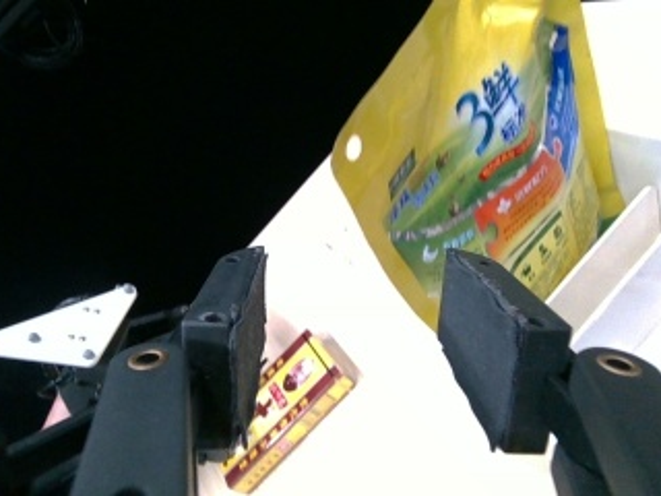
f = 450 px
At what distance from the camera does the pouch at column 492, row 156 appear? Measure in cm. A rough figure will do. The distance from the camera to the pouch at column 492, row 156 is 19 centimeters.
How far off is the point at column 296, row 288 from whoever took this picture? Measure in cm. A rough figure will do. The camera sees the point at column 296, row 288 at a depth of 45 centimeters.
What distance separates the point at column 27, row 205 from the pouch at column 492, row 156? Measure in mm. distance from the point at column 27, row 205 to the pouch at column 492, row 156 is roughly 970 millimeters
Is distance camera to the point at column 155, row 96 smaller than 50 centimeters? no
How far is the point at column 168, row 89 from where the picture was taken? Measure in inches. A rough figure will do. Seen from the camera, the point at column 168, row 89 lies at a depth of 36 inches.
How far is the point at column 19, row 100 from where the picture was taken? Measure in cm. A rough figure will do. Looking through the camera, the point at column 19, row 100 is about 80 centimeters away.
